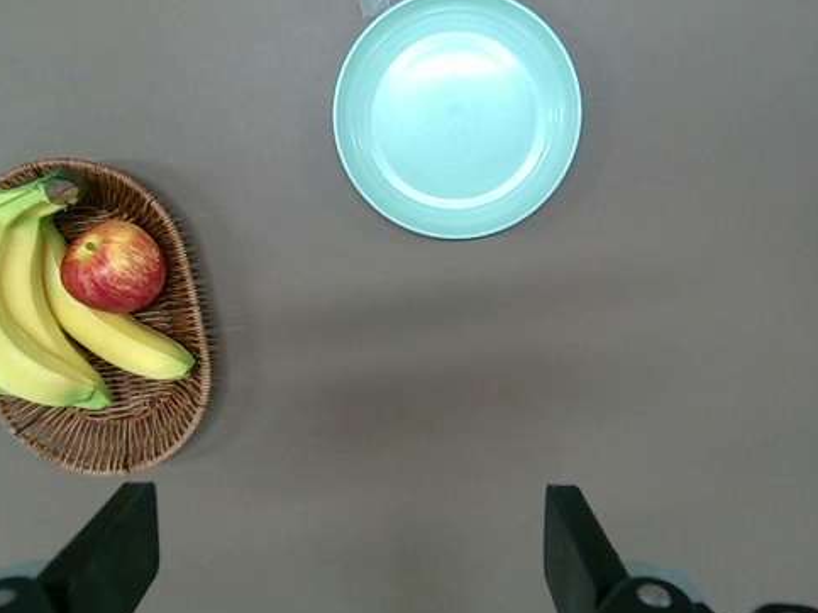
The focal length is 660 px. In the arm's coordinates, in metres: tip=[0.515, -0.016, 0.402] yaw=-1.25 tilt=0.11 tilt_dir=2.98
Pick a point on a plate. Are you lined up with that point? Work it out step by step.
Plate: pixel (458, 114)
Going straight down, the gripper lands at: (407, 234)
Offset right in the image ≈ 0.044 m
Offset up in the image ≈ 0.100 m
Image right, in the arm's axes = (cos(yaw), sin(yaw)) = (cos(-1.25), sin(-1.25)) = (0.315, -0.949)
Image up, in the arm's axes = (-sin(yaw), cos(yaw)) = (0.949, 0.315)
Move = offset right × image right + offset up × image up = 0.044 × (0.315, -0.949) + 0.100 × (0.949, 0.315) = (0.109, -0.010) m
Goal = tip + move = (0.515, -0.016) + (0.109, -0.010) = (0.624, -0.026) m
Length of the move = √(0.109² + (-0.010)²) = 0.109 m
Lined up (within 0.02 m)? 0.109 ≥ 0.02, so no
